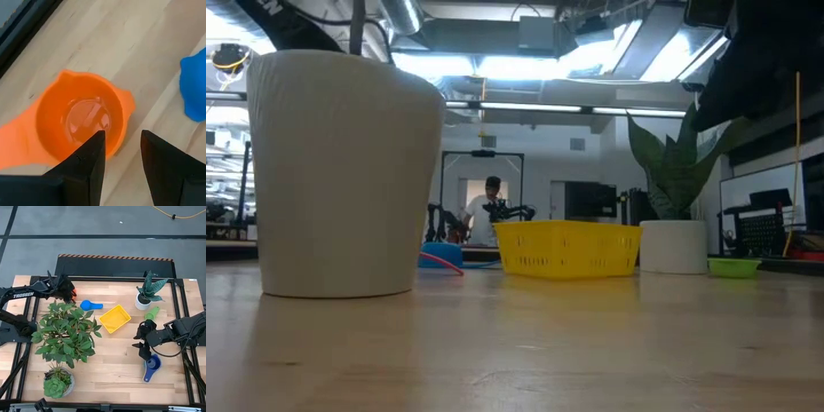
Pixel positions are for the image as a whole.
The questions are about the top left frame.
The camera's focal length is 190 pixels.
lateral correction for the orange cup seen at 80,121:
left
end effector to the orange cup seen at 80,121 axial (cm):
5.0
